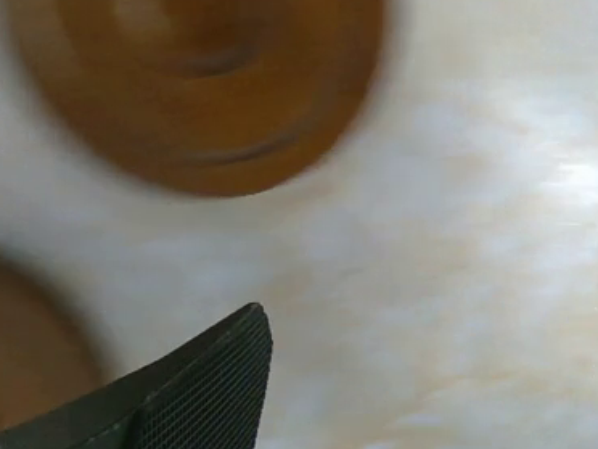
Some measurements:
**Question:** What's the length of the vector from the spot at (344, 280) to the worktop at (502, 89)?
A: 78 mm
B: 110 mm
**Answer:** A

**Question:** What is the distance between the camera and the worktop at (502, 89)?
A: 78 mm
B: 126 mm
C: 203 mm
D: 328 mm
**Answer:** C

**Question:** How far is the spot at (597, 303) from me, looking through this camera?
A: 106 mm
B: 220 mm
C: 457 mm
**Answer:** B

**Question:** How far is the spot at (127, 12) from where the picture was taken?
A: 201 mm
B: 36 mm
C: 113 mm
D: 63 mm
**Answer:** A

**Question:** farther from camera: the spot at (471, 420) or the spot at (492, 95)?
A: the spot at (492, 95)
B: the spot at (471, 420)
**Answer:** B

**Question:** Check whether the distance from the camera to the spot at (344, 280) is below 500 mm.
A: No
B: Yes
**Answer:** B

